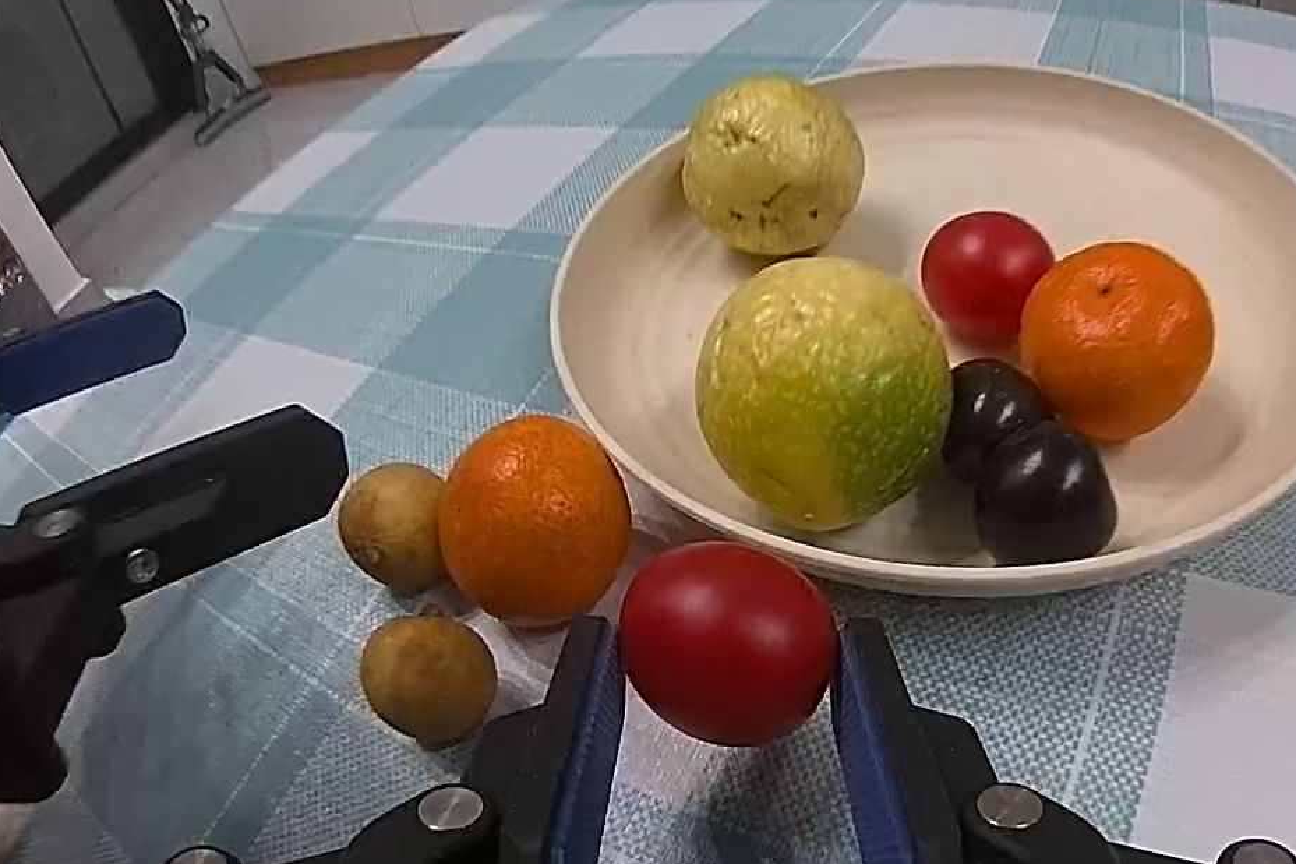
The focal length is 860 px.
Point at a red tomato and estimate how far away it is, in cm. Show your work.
Pixel: (726, 635)
Edges: (627, 593), (823, 691)
Apparent size = √((823 - 627)² + (691 - 593)²) = 219 px
Actual size ≈ 3.0 cm
Depth = focal length × actual size / apparent size = 860 × 3.0 / 219 = 11.8 cm
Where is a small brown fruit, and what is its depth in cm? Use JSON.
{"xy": [385, 522], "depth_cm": 16.6}
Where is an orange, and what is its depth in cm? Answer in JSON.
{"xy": [1113, 339], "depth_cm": 14.7}
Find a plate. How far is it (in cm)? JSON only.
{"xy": [1090, 157], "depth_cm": 23.5}
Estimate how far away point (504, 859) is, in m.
0.07
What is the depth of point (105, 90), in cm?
169.2
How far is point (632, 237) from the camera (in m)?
0.23
